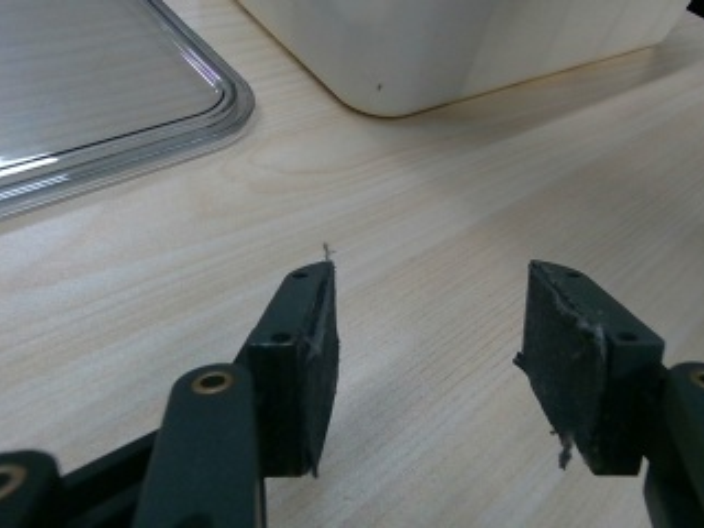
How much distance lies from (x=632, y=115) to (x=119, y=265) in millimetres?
275

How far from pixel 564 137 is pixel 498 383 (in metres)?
0.15

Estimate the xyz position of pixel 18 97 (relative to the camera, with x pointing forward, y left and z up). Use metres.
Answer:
(0.192, 0.126, 0.063)

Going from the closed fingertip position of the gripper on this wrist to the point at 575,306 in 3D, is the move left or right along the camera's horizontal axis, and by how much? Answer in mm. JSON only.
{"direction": "right", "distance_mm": 17}

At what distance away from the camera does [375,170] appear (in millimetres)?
197

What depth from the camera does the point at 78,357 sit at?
131 mm

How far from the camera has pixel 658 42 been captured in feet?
1.12

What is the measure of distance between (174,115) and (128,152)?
0.094 feet

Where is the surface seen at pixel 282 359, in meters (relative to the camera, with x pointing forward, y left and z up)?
(0.072, 0.010, -0.014)

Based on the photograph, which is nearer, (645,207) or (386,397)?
(386,397)

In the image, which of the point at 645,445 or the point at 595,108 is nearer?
the point at 645,445

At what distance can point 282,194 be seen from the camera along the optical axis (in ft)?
0.59

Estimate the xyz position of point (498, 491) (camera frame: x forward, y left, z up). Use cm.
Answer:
(12.2, -3.9, -6.0)

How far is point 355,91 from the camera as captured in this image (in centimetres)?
20.8

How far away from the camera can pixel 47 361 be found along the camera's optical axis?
12.9 cm

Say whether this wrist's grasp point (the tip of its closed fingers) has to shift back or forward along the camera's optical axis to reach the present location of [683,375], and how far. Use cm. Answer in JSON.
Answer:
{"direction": "back", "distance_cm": 5.1}

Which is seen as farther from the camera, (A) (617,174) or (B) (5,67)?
(A) (617,174)

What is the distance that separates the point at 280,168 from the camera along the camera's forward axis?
190 millimetres

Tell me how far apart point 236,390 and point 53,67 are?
0.20 meters

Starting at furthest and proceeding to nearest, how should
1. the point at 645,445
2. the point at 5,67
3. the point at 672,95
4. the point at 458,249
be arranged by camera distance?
the point at 672,95, the point at 5,67, the point at 458,249, the point at 645,445

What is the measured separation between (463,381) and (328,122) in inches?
5.10

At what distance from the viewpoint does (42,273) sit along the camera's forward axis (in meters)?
0.14

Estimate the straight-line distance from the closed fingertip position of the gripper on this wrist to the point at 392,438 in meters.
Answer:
0.04

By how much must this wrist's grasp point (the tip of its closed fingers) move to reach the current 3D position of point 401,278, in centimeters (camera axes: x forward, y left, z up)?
(5.1, 0.2, 0.3)

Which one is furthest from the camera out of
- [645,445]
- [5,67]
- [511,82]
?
[511,82]

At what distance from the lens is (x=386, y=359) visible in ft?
0.47

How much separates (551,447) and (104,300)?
13.5 cm
